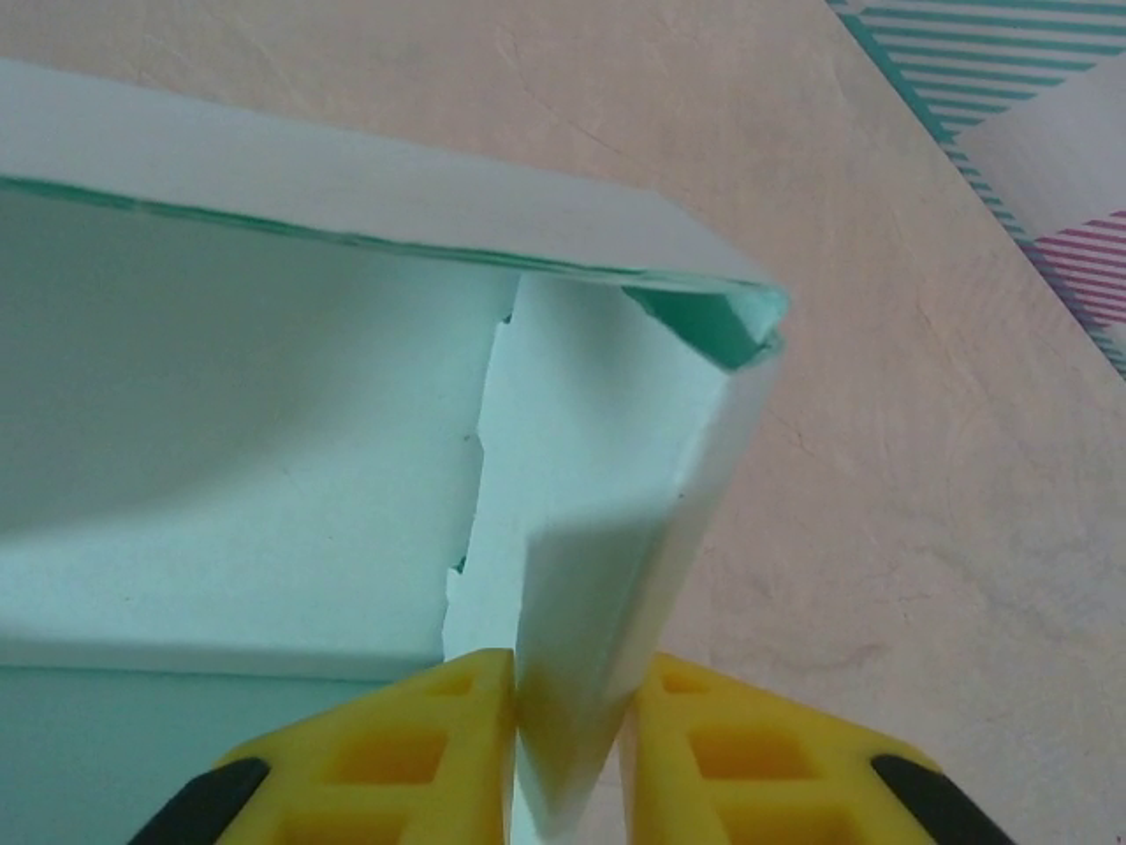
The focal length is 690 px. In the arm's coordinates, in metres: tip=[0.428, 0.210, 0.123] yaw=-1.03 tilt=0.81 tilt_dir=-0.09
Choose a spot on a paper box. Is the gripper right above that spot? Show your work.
Paper box: pixel (599, 530)
Going straight down, the gripper lands at: (565, 685)
Error right in the picture ≈ -0.001 m
Error up in the picture ≈ 0.020 m
Picture right, in the arm's axes = (cos(yaw), sin(yaw)) = (cos(-1.03), sin(-1.03)) = (0.515, -0.857)
Picture up, in the arm's axes = (-sin(yaw), cos(yaw)) = (0.857, 0.515)
Move = error right × picture right + error up × picture up = -0.001 × (0.515, -0.857) + 0.020 × (0.857, 0.515) = (0.017, 0.011) m
New position = tip + move = (0.428, 0.210) + (0.017, 0.011) = (0.445, 0.221) m
Length of the move = √(0.017² + 0.011²) = 0.02025 m
Lined up (within 0.02 m)? 0.02025 ≥ 0.02, so no
